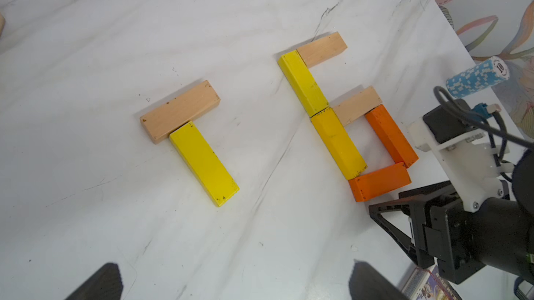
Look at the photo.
Quick check: fingertips to the yellow plank at [187, 139], along the approach axis, how far in cm?
Answer: ~17.7 cm.
Fingertips: closer than 9 cm to the beige plank at [200, 98]?
Answer: No.
Ignoring left-right and up-down, how far ahead of the fingers along the tool axis is the orange side plank at [381, 121] in cm?
Answer: ~26.4 cm.
